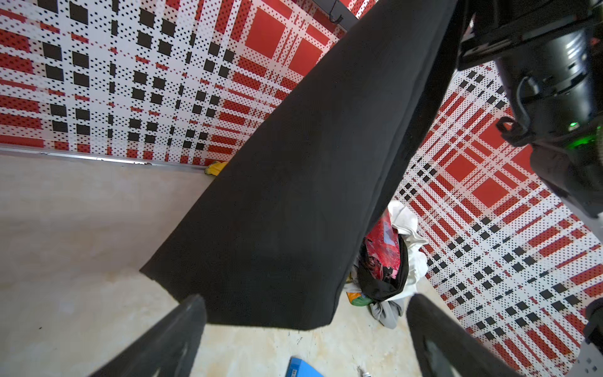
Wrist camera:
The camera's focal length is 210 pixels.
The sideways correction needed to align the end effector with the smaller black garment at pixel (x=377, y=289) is 6.5 inches to the right.
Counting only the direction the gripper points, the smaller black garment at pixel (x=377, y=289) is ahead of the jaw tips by 10.3 inches.
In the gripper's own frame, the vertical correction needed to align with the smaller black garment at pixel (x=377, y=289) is 12.4 inches down.
